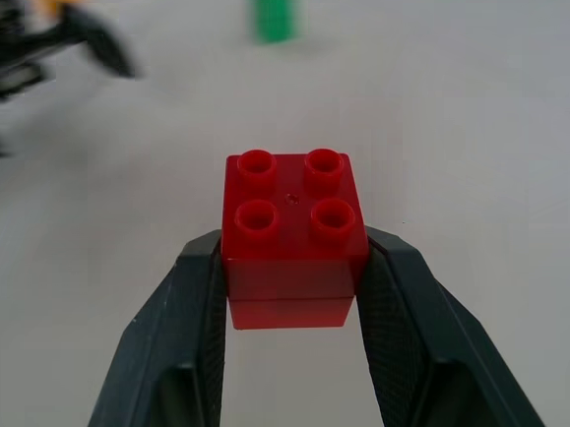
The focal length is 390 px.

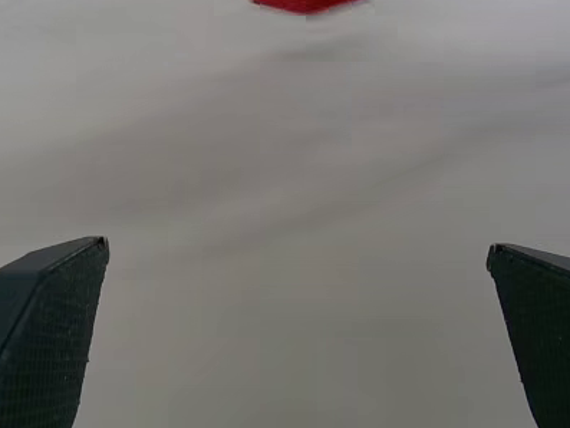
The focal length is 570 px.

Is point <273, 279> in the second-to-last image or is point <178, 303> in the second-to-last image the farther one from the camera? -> Point <273, 279> in the second-to-last image.
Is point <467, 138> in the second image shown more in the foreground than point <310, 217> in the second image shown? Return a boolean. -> False
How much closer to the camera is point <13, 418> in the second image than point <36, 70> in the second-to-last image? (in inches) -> 7 inches.
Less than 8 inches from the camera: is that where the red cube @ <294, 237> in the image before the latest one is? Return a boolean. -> True
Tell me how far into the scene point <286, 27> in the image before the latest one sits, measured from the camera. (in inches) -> 14 inches.
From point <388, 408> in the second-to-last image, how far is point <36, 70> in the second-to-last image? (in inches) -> 11 inches.
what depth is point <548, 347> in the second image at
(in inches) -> 3 inches.
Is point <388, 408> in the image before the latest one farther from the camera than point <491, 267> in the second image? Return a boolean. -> False
